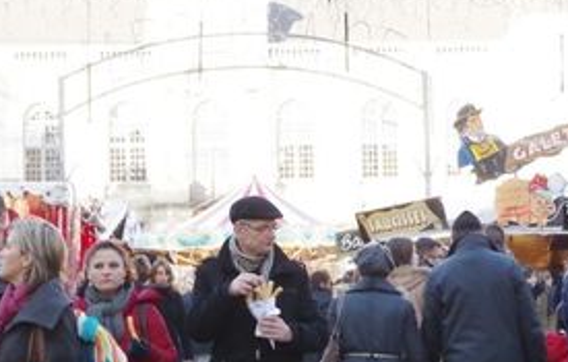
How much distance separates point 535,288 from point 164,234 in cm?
688

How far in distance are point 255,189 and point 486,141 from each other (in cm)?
359

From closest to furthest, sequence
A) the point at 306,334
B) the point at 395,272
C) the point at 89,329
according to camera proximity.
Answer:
1. the point at 89,329
2. the point at 306,334
3. the point at 395,272

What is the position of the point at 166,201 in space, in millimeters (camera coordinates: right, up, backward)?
(-4243, -746, -53914)

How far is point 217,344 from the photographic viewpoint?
21.9 feet

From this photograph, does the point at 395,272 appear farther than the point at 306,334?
Yes

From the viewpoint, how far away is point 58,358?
5237mm

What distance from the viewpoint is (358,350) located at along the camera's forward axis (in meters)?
7.86

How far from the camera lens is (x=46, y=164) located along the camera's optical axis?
58.2 meters

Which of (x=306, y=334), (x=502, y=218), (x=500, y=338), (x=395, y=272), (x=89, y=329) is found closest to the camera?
(x=89, y=329)

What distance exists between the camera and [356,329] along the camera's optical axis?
7.87m

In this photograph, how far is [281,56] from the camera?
183ft

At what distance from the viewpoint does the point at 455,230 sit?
27.7 ft

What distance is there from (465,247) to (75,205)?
9.10 metres

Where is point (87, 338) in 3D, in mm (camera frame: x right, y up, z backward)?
(-709, -567, -5388)

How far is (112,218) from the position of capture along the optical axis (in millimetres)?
23583

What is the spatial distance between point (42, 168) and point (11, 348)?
53.3 metres

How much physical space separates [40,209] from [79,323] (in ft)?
34.4

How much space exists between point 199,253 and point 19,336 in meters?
23.5

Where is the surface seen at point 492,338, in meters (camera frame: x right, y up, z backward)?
(1.12, -0.84, -8.02)

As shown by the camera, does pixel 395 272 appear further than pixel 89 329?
Yes

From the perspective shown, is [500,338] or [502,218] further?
[502,218]

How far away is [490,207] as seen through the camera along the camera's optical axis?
26982 mm
